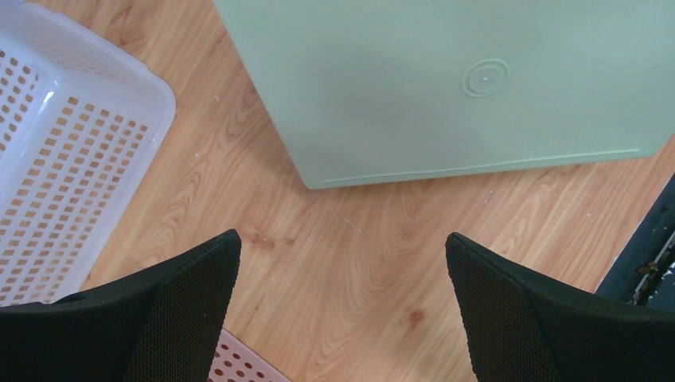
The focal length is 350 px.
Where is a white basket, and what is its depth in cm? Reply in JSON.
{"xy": [87, 107], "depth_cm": 30.9}
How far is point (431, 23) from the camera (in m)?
0.17
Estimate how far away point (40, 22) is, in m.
0.37
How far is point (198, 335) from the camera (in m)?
0.11
